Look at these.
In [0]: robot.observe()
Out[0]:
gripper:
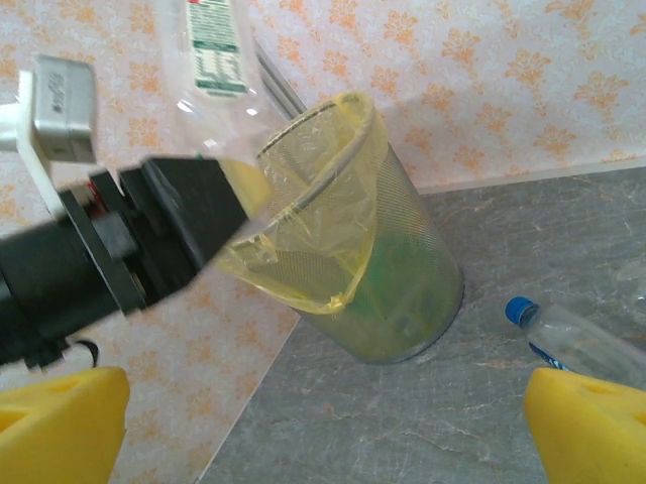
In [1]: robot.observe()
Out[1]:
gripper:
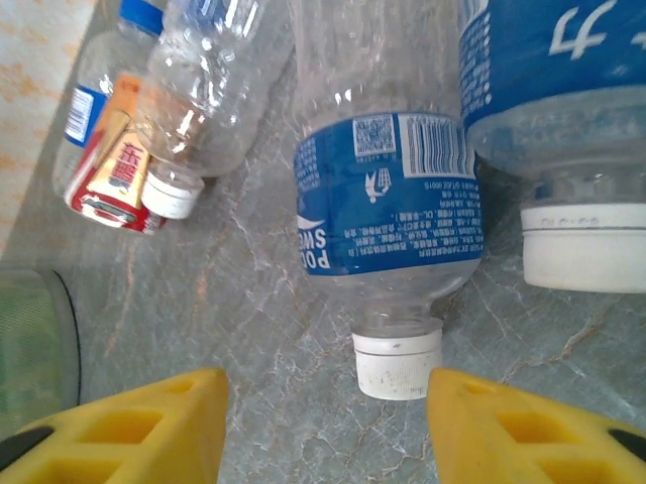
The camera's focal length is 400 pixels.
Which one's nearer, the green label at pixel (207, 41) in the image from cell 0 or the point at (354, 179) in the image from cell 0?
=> green label at pixel (207, 41) in the image from cell 0
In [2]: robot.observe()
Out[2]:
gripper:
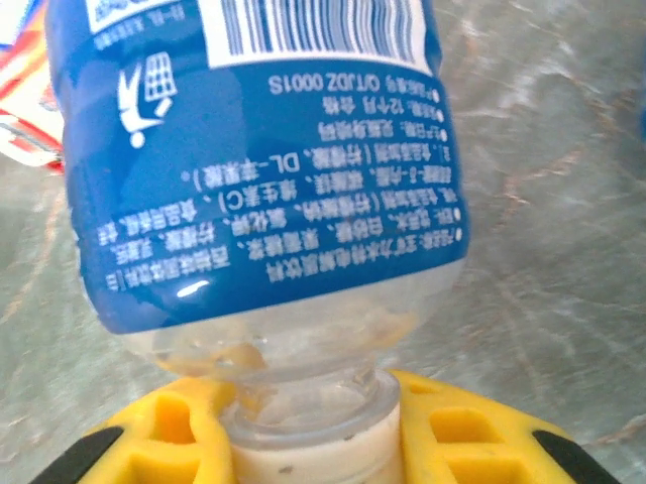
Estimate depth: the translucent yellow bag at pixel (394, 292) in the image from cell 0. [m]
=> 0.45
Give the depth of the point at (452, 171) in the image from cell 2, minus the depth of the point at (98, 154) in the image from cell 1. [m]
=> -0.16
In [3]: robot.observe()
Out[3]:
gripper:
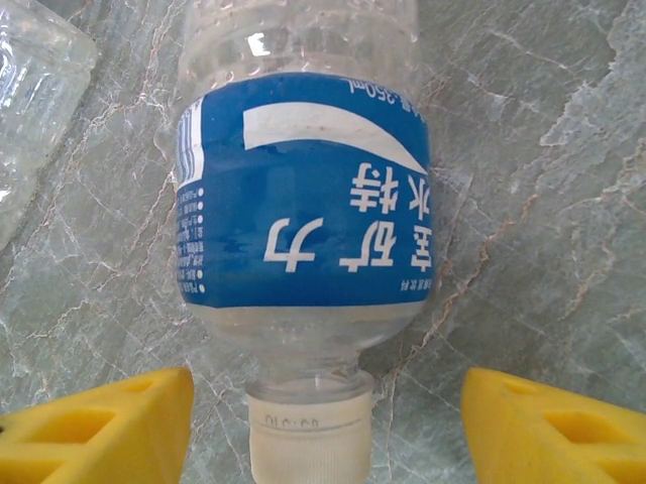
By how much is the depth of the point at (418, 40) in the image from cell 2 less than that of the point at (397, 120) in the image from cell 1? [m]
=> 0.04
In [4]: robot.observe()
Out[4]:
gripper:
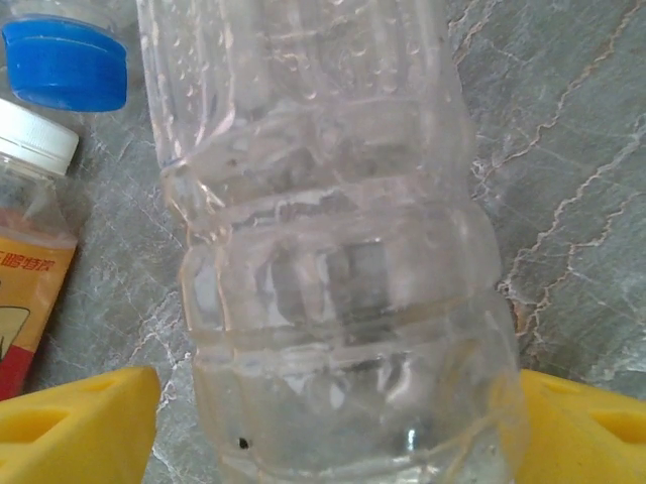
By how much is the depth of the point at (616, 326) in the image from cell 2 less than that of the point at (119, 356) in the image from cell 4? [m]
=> 0.05
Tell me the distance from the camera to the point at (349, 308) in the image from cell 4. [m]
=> 0.07
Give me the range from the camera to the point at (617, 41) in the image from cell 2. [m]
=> 0.11
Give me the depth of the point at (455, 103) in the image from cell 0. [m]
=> 0.63
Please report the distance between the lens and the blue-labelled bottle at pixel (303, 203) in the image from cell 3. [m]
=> 0.07
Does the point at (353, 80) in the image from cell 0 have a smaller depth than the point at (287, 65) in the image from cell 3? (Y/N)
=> N
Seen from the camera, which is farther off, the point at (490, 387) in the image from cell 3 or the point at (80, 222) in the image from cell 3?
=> point at (80, 222) in the image from cell 3
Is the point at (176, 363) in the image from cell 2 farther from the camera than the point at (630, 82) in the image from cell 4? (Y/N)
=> N
